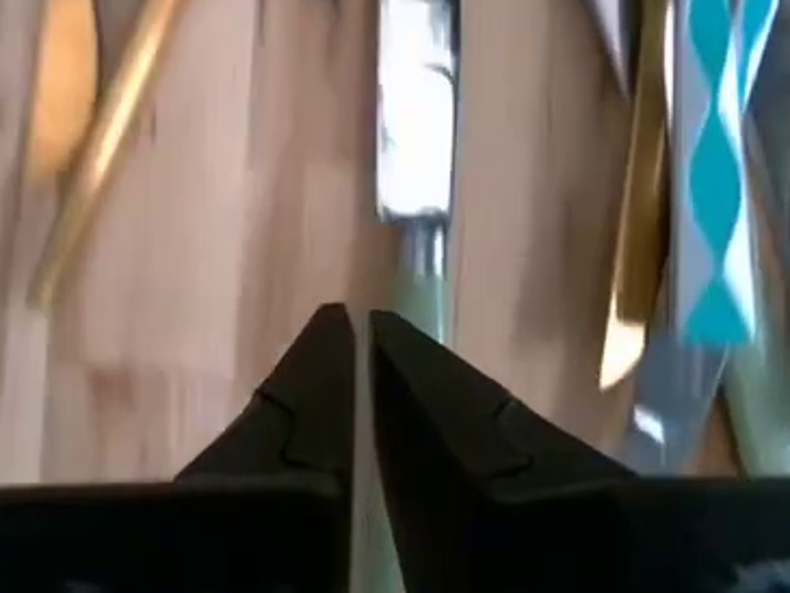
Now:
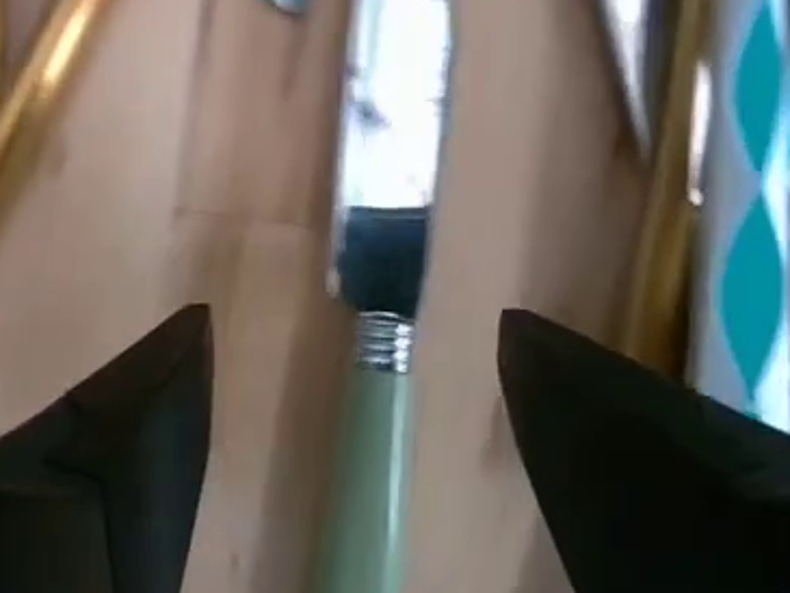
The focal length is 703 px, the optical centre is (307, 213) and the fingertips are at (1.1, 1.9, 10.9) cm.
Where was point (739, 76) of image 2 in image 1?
[692, 20]
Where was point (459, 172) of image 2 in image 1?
[476, 106]
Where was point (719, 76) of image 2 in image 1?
[681, 14]
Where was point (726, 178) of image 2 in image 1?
[690, 97]
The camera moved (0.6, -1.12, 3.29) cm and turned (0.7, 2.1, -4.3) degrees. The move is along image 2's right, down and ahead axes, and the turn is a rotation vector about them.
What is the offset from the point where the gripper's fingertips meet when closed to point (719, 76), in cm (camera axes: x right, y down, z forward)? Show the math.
Match in image 1: (681, 14)
Lens distortion: small
Without the rotation = (681, 14) rotated by (-0.7, -2.1, 4.3) degrees = (661, 54)
Disparity in x = 661 - 719 = -58 px
Pixels from centre = 661 - 307 = 354 px
Depth = (focal length × move right - pixels from centre × move ahead) / disparity = (703 × 0.6 - 354 × 3.29) / (-58) = (421.8 - 1164.66) / (-58) = -742.86 / (-58) = 12.8 cm
Right of the camera = (x - centre x) × depth / focal length = (719 - 307) × 12.8 / 703 = 7.5 cm
Down from the camera = (y - centre y) × depth / focal length = (76 - 213) × 12.8 / 703 = -2.5 cm
From the fingertips = (right, down, depth) - fingertips = (7.5, -2.5, 12.8) - (1.1, 1.9, 10.9) = (6.4, -4.4, 1.9) cm
Between the fingers? no
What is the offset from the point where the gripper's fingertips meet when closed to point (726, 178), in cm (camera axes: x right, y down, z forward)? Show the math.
Match in image 1: (690, 97)
Lens distortion: small
Without the rotation = (690, 97) rotated by (-0.7, -2.1, 4.3) degrees = (664, 135)
Disparity in x = 664 - 726 = -62 px
Pixels from centre = 664 - 307 = 357 px
Depth = (focal length × move right - pixels from centre × move ahead) / disparity = (703 × 0.6 - 357 × 3.29) / (-62) = (421.8 - 1174.53) / (-62) = -752.73 / (-62) = 12.1 cm
Right of the camera = (x - centre x) × depth / focal length = (726 - 307) × 12.1 / 703 = 7.2 cm
Down from the camera = (y - centre y) × depth / focal length = (178 - 213) × 12.1 / 703 = -0.6 cm
From the fingertips = (right, down, depth) - fingertips = (7.2, -0.6, 12.1) - (1.1, 1.9, 10.9) = (6.1, -2.5, 1.2) cm
Between the fingers? no
